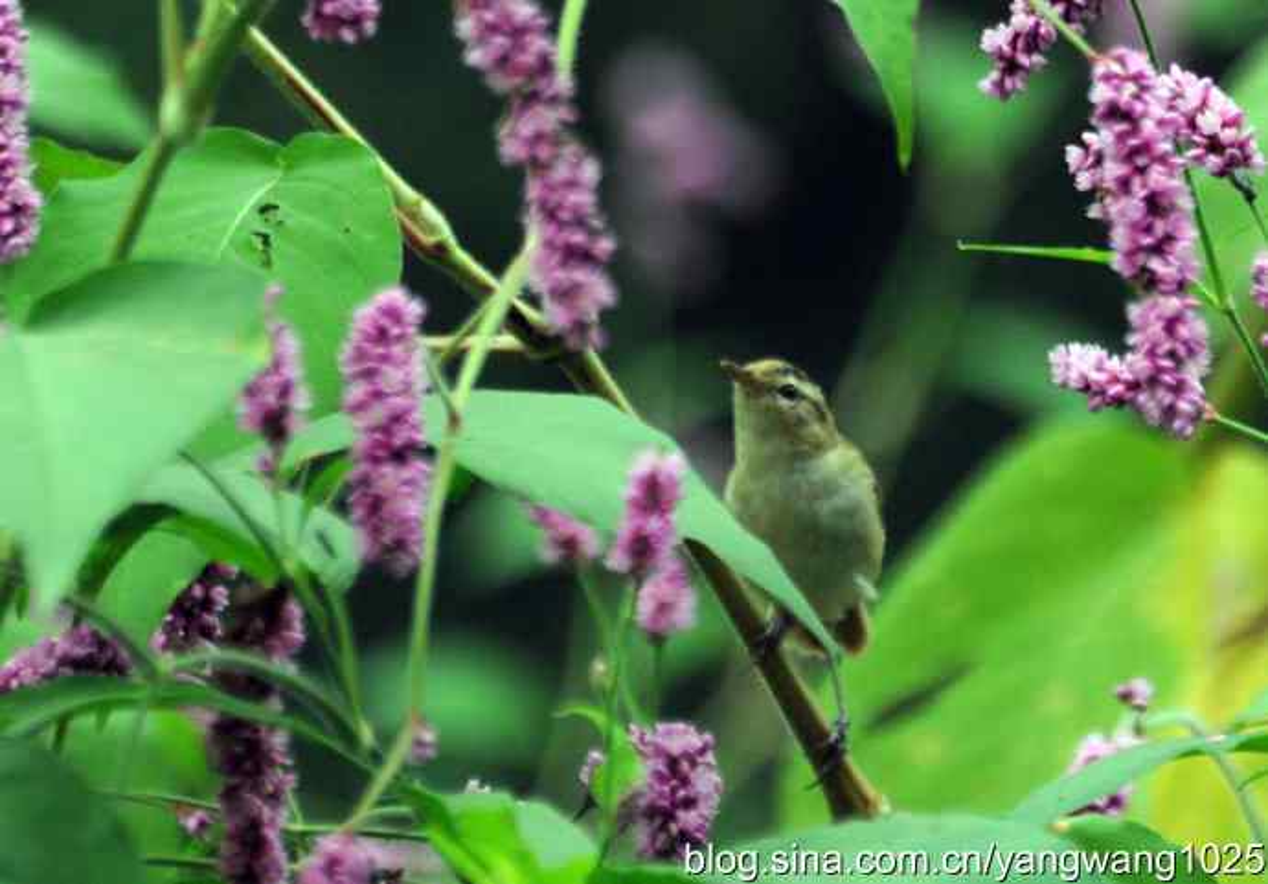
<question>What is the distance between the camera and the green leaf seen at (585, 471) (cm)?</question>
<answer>around 100.6 cm</answer>
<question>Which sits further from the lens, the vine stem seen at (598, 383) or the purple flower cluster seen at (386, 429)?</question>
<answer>the vine stem</answer>
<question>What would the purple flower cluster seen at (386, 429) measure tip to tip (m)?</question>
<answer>around 0.067 m</answer>
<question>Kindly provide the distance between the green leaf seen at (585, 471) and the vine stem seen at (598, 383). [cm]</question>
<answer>around 16.1 cm</answer>
